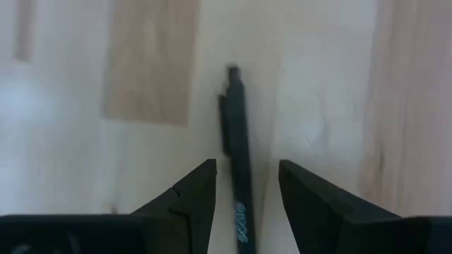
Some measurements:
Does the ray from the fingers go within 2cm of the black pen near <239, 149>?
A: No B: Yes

B

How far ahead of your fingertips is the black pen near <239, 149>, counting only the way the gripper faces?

0.6cm

